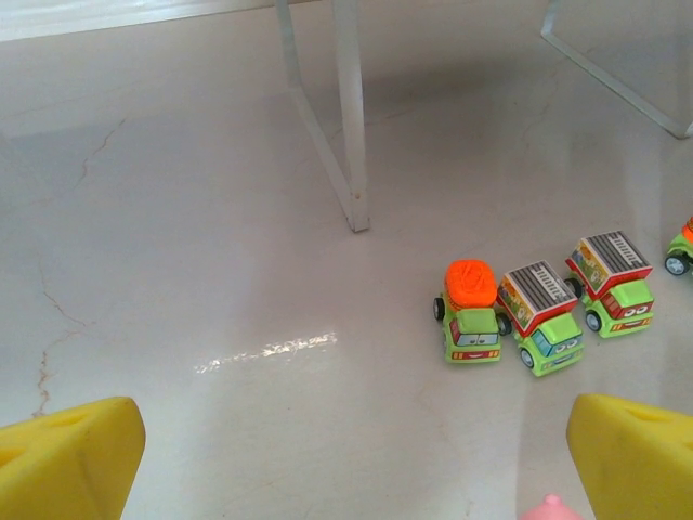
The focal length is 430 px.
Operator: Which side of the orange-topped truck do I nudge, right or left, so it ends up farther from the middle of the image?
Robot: Left.
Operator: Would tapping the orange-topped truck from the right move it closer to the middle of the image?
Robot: Yes.
